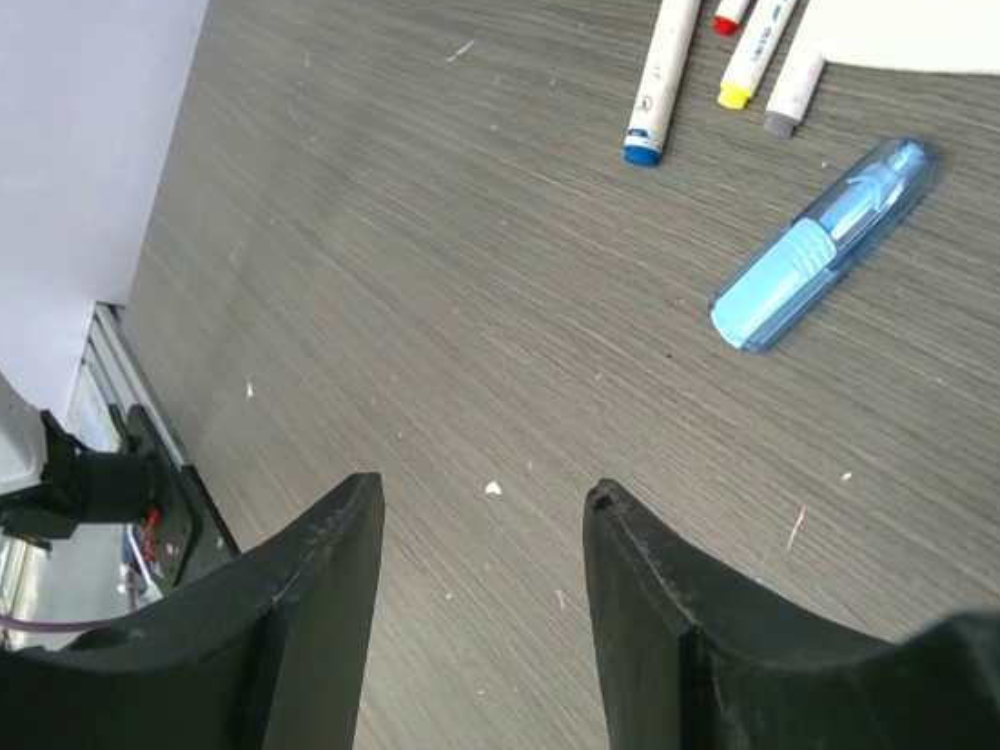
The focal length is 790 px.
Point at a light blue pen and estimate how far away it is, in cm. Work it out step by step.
Pixel: (841, 224)
Edge pixels: (799, 215), (849, 267)
Size in the image = sqrt((849 - 799)**2 + (267 - 215)**2) = 72 px
True size ~ 2.4 cm
Depth = focal length * true size / size in the image = 790 * 2.4 / 72 = 26.3 cm
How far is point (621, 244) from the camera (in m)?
0.335
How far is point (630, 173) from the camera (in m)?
0.336
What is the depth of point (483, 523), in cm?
38.3
